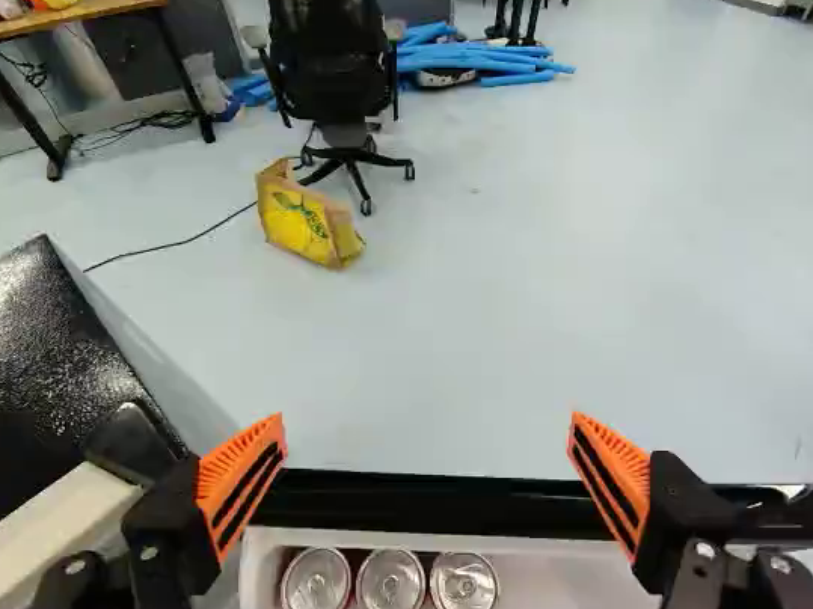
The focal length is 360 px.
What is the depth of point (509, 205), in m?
1.808
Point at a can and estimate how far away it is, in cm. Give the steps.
Pixel: (463, 582)
Endpoints: (432, 592), (498, 592)
Size in pixels = 498 - 432 = 66 px
Physical size ~ 5.1 cm
Distance from the camera = focal length * physical size / size in pixels = 360 * 5.1 / 66 = 27.8 cm
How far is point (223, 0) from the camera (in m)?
2.168
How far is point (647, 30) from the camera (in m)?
3.493
